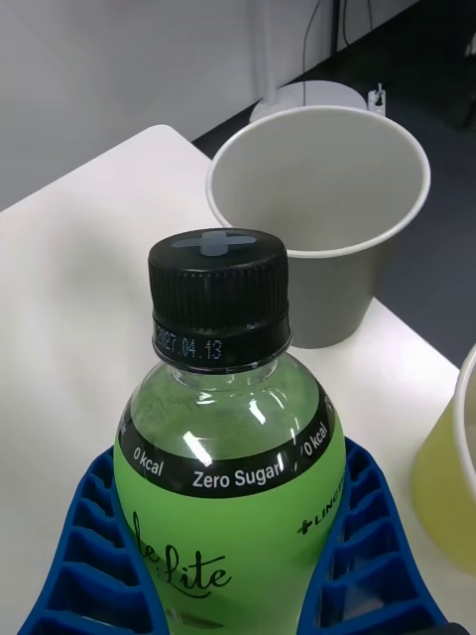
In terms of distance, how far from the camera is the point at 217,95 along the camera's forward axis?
189.4 cm

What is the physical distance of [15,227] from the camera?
0.754 m

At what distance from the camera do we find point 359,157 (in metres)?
0.438

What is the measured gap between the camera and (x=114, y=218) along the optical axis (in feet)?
2.363

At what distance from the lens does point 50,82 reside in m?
1.417

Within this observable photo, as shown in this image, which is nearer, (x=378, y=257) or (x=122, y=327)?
(x=378, y=257)

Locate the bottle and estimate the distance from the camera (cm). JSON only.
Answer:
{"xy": [224, 446], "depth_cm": 10.2}

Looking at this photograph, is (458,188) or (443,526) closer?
(443,526)

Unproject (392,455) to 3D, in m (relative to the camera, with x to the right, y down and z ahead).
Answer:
(0.182, 0.156, 0.447)

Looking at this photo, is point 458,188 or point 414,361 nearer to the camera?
point 414,361

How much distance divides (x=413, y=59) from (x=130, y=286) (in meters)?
2.272

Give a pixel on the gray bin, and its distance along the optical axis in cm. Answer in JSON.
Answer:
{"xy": [328, 228], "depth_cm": 54.1}

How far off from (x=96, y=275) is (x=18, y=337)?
0.157 metres

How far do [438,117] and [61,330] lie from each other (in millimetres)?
1962

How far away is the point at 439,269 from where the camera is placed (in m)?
1.385

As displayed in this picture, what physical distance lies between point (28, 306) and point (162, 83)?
1.446 metres

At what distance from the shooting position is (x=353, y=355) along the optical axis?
0.516m

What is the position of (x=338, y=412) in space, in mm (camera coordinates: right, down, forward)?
(130, 113, 483)

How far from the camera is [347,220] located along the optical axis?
51.2 centimetres
